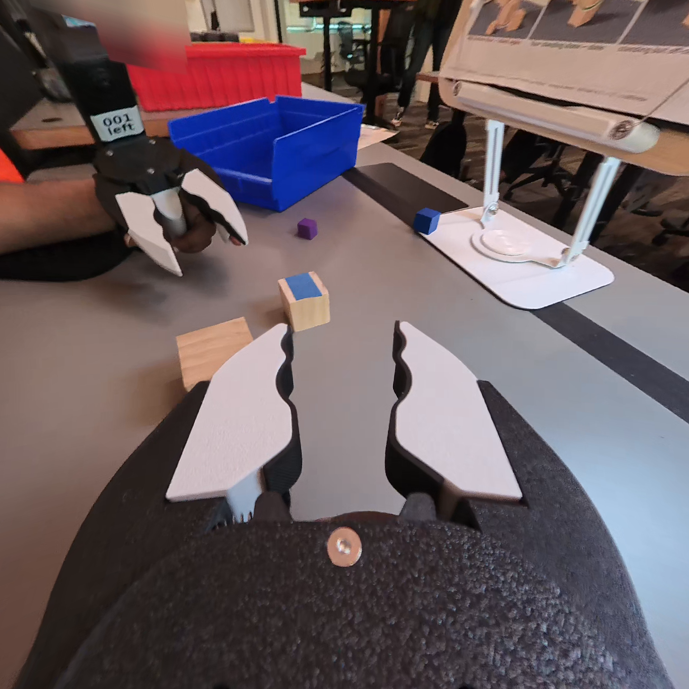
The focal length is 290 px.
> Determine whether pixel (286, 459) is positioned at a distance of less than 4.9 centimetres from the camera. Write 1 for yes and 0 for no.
0
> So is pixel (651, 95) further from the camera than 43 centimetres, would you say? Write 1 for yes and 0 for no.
0
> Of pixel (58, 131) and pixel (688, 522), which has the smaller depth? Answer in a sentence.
Of pixel (58, 131) and pixel (688, 522), nearest the camera position is pixel (688, 522).
